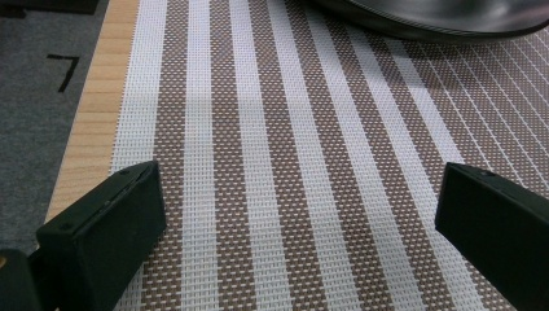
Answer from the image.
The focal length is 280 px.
d(the brown-and-white striped placemat at (285, 130), point (405, 104)): 67 millimeters
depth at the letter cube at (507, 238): not visible
